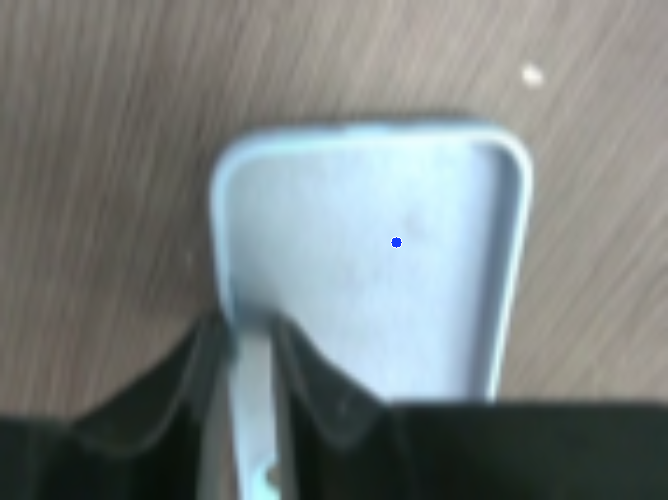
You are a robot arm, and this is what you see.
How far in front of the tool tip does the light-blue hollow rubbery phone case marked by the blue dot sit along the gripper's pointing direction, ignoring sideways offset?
around 0.5 inches

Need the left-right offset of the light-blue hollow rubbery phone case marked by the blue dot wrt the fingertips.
right 1.5 inches

